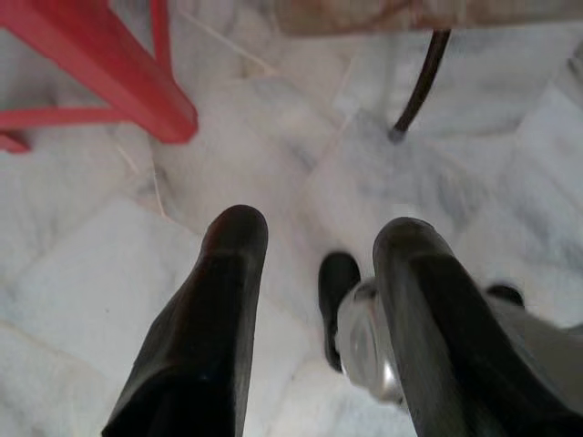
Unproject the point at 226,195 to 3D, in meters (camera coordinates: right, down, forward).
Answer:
(-0.113, -0.036, 0.633)

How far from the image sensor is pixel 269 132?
640mm

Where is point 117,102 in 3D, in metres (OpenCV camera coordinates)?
(-0.212, -0.138, 0.445)

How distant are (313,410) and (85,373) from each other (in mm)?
388

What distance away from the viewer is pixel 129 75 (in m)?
0.423

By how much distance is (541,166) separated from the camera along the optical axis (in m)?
0.645

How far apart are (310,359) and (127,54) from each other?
51.6 cm

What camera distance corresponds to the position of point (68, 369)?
61.5cm

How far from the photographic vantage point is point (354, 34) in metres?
0.381

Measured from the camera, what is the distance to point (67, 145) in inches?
24.98

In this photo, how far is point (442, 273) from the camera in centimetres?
7.2

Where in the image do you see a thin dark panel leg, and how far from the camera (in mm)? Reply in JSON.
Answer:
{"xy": [420, 82], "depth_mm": 523}

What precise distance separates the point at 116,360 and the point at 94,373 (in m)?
0.042

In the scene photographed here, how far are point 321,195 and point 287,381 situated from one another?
32.0cm

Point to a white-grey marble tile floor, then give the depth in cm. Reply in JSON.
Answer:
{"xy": [110, 273], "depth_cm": 62.4}

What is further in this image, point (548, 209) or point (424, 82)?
point (548, 209)

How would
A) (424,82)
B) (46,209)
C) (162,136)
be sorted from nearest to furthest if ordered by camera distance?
(424,82), (162,136), (46,209)

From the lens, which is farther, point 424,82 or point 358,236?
point 358,236

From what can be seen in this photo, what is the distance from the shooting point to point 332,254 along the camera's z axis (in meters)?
0.621
